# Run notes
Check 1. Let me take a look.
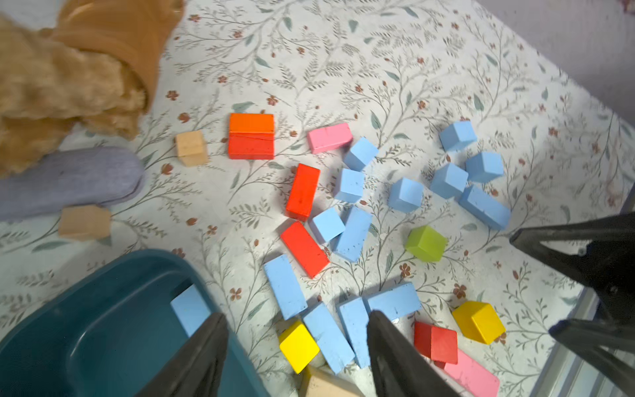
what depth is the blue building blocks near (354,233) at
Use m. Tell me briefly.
Its depth is about 0.275 metres.
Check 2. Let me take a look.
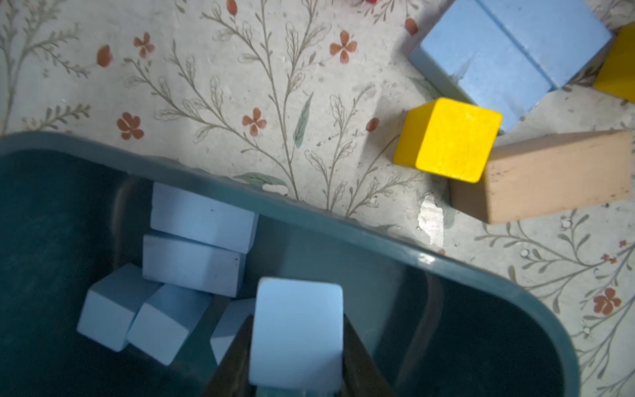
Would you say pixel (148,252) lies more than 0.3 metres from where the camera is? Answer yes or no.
No
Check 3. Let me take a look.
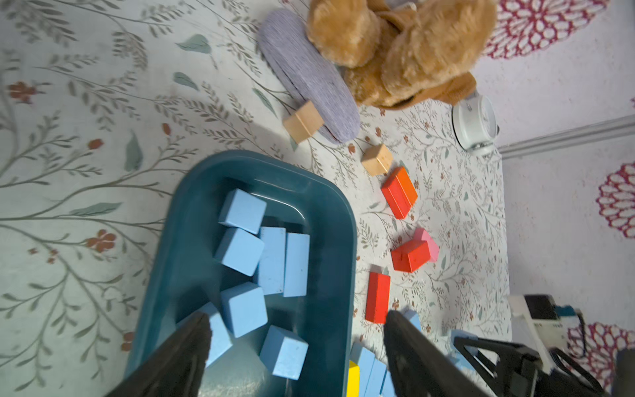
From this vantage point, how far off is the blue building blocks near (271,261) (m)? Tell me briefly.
0.214 metres.
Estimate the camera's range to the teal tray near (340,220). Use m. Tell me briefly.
About 0.225 metres from the camera.
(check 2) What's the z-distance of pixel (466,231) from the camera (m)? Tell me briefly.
I'd estimate 0.127 metres.
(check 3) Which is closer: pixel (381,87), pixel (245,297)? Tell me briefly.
That's pixel (245,297).
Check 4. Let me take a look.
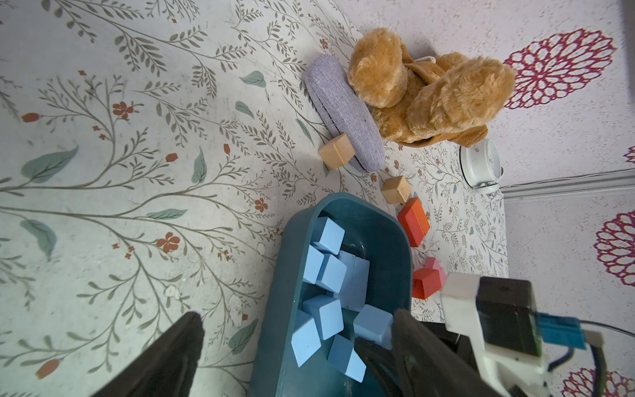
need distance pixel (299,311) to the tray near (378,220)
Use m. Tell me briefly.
About 0.133 metres apart.
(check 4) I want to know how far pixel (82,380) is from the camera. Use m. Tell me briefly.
0.147 metres, roughly.
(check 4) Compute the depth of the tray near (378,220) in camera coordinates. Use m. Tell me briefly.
That's 0.269 metres.
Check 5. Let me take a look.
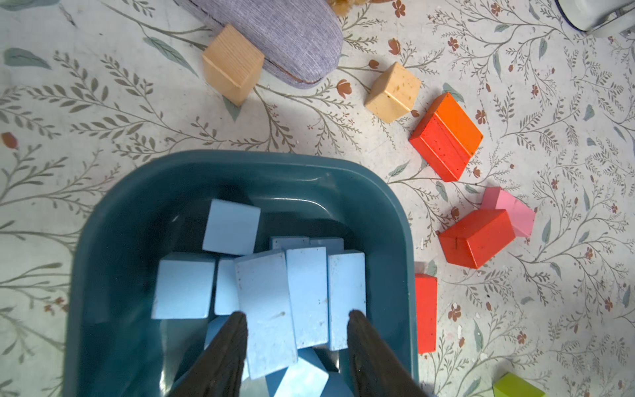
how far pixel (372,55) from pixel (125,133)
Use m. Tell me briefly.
About 0.204 metres apart.
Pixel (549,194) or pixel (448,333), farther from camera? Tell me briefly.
Pixel (549,194) is the farther one.
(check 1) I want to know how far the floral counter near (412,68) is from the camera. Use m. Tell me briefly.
I'd say 0.377 metres.
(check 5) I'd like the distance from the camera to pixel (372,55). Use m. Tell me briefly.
Estimated at 0.200 metres.
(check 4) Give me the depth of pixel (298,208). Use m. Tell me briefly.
Pixel (298,208) sits about 0.257 metres away.
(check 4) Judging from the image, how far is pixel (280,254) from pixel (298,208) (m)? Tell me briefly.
Looks like 0.055 metres.
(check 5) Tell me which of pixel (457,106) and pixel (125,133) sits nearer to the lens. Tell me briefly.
Pixel (125,133) is closer.
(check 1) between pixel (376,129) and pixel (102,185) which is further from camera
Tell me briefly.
Pixel (376,129) is further.
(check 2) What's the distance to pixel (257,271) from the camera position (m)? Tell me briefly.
0.143 metres, roughly.
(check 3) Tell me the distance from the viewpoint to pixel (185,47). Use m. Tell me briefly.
It's 0.206 metres away.
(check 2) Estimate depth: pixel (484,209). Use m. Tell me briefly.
Close to 0.103 metres.
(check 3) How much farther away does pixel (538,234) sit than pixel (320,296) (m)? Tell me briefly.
0.430 metres.
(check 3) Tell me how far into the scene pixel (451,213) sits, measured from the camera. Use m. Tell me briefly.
About 0.442 metres.
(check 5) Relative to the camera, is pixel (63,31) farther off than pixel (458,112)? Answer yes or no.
No
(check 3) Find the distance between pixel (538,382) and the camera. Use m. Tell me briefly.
It's 0.283 metres away.
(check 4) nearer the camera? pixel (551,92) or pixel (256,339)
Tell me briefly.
pixel (256,339)
